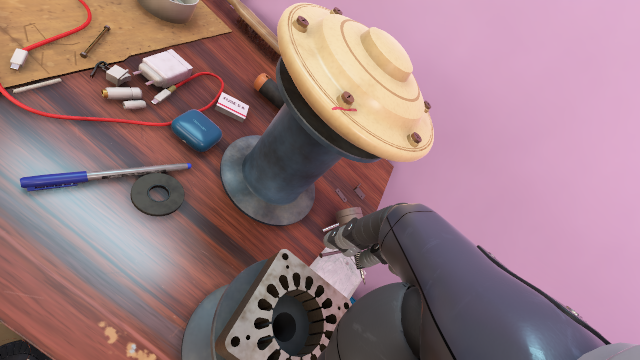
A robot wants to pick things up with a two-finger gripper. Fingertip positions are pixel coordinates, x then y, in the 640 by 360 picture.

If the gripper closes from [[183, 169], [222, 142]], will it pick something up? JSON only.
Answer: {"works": false, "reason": "slips"}

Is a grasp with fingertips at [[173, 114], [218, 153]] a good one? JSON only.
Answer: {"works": true}

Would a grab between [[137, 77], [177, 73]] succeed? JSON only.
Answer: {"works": false, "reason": "too_narrow"}

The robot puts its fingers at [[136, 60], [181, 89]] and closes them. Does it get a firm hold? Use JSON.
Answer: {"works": true}

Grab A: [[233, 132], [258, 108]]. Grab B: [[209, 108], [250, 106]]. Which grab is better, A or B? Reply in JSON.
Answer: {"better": "B", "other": "slips"}

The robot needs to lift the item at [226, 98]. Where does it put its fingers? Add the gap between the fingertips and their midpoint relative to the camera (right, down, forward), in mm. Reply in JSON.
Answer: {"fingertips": [[211, 97], [252, 117]], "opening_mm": 67, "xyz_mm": [-139, -115, 433]}

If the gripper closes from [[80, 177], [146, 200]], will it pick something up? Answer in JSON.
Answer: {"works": false, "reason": "too_narrow"}

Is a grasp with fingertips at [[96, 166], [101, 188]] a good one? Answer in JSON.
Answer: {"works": true}

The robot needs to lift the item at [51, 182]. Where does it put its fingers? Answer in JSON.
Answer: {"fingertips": [[114, 161], [119, 213]]}

